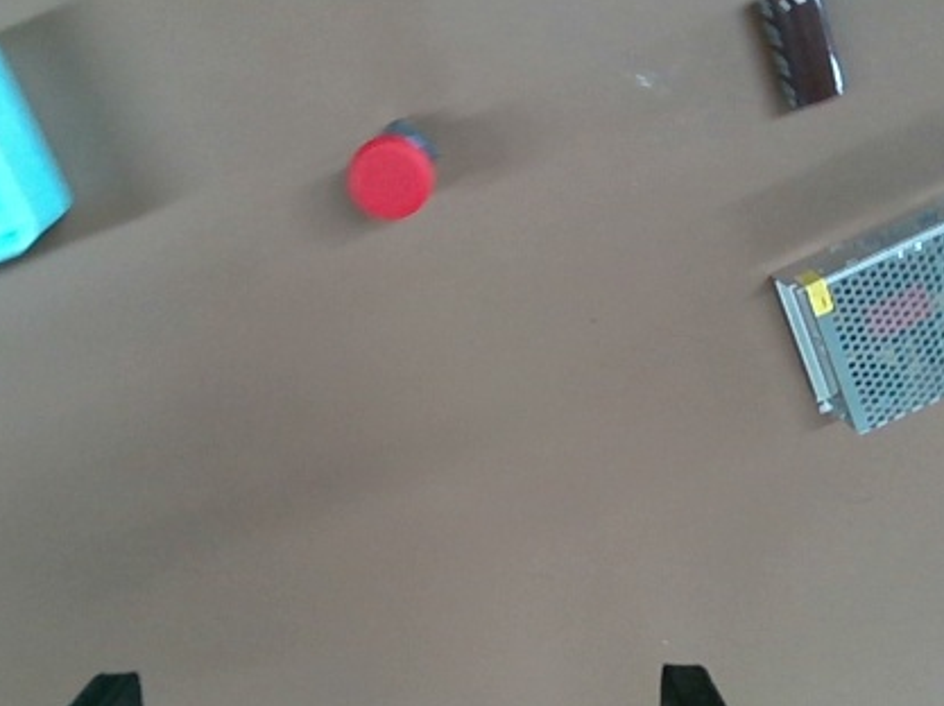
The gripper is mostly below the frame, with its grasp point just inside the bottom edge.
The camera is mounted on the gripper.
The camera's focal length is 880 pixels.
[request] For alignment with the red button, what lateral step should the arm take?
[reply] Left: 0.022 metres.
[request] Teleop check — nudging the hand 0.4 metres forward, would it still be short of the red button?
[reply] No.
[request] Give the up/down error between the gripper's forward axis and the red button, measured in the wrist camera view.
[reply] Up: 0.124 metres.
